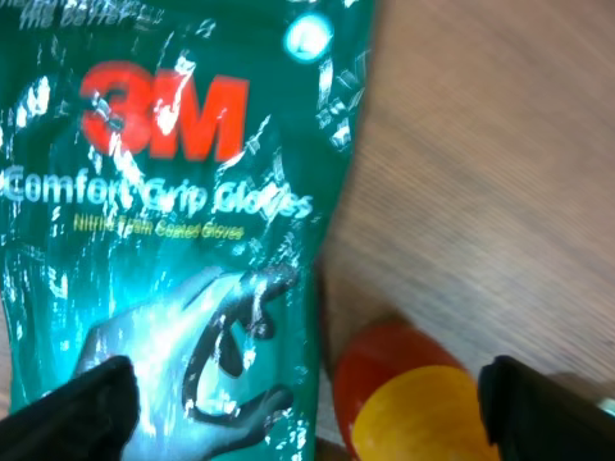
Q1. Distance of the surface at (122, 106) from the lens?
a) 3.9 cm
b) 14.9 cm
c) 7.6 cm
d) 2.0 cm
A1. b) 14.9 cm

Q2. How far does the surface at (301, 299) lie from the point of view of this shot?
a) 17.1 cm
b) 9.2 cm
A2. a) 17.1 cm

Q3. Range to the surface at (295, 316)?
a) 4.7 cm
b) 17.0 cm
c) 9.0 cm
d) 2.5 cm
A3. b) 17.0 cm

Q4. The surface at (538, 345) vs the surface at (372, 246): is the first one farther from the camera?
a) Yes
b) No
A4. a) Yes

